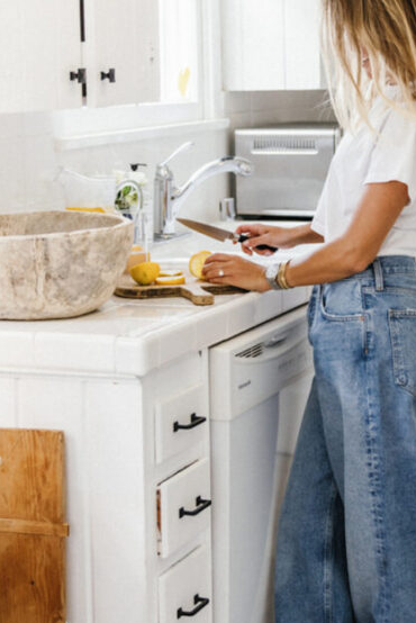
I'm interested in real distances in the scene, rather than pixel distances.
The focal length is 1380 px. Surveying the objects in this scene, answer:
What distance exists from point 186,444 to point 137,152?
122 centimetres

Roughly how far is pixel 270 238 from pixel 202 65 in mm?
1094

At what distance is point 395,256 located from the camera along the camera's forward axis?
2.62 meters

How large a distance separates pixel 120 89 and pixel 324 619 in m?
1.13

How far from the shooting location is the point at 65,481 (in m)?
2.39

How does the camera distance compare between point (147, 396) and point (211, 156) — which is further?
point (211, 156)

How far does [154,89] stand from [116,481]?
961 millimetres

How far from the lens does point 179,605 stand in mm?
2499

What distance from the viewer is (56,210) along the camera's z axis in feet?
9.13

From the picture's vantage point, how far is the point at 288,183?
386cm

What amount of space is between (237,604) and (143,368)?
26.2 inches

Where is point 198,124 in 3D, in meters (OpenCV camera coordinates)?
(-0.03, -0.52, 3.81)

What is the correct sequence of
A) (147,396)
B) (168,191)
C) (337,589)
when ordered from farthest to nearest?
(168,191), (337,589), (147,396)

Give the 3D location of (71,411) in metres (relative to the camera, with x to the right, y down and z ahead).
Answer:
(-0.23, 0.17, 2.36)

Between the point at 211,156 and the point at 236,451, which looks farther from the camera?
the point at 211,156

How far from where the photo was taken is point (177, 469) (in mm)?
2467

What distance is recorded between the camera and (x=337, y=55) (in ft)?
8.61

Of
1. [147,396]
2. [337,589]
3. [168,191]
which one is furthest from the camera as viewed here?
[168,191]

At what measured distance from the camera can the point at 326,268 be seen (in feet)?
8.40

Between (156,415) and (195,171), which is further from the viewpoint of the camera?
(195,171)

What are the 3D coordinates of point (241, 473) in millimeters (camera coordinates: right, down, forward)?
(64, 310, 2673)

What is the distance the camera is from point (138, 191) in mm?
3257

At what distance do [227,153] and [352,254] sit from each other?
1.53 meters
